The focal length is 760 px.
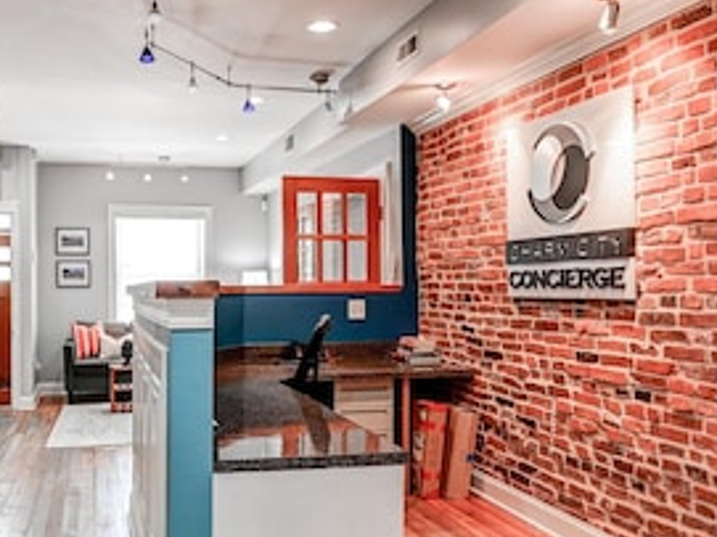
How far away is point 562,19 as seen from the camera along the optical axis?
333 centimetres

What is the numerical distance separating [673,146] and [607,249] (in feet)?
1.68

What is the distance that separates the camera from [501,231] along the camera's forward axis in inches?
169

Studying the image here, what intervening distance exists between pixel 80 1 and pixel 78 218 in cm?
508

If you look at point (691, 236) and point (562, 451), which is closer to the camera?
point (691, 236)

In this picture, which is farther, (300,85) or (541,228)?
(300,85)

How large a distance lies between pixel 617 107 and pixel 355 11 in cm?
137

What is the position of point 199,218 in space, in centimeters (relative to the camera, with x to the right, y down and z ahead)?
(-192, -58, 897)

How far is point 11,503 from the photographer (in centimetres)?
406

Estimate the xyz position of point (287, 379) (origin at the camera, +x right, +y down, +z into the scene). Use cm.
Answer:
(-40, 61, 406)

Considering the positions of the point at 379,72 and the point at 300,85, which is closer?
the point at 379,72

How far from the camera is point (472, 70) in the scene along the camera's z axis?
399 centimetres

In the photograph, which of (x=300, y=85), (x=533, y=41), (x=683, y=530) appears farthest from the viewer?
(x=300, y=85)

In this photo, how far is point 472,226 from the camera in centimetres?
458

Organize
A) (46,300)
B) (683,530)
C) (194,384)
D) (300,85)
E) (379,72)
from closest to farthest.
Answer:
(194,384)
(683,530)
(379,72)
(300,85)
(46,300)

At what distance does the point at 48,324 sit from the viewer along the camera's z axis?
8212 mm

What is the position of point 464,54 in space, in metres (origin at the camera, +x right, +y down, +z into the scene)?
(0.47, -0.99, 3.69)

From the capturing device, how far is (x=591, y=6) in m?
3.20

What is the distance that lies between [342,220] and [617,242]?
2.55 m

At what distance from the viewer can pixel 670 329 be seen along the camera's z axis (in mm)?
3088

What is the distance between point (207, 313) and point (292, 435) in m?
0.56

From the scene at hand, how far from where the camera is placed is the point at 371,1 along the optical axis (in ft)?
12.5

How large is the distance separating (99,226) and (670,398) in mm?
6886
